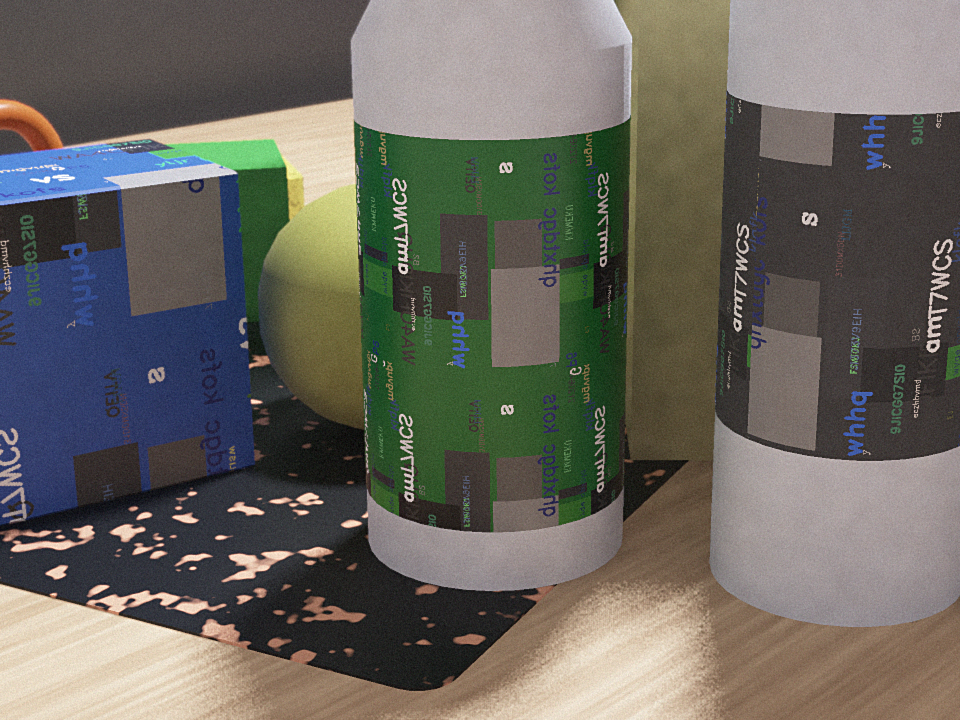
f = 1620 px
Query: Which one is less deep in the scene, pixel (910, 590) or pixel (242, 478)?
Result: pixel (910, 590)
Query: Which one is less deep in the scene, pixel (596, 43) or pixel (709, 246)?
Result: pixel (596, 43)
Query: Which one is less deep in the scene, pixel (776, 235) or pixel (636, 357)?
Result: pixel (776, 235)
